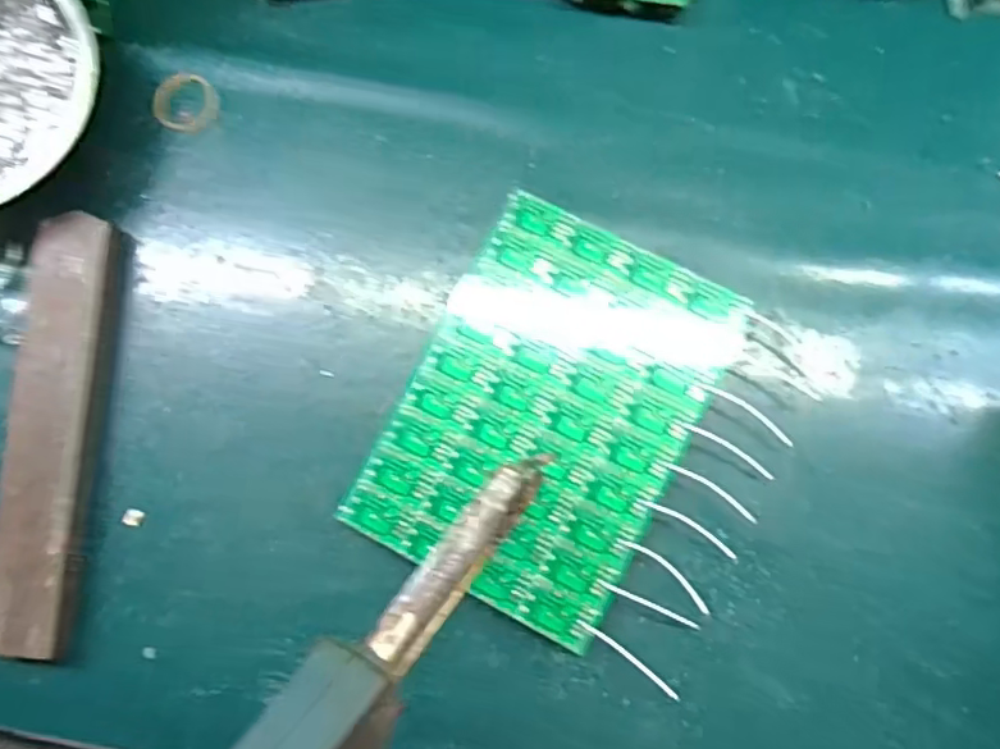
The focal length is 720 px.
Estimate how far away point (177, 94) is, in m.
0.361
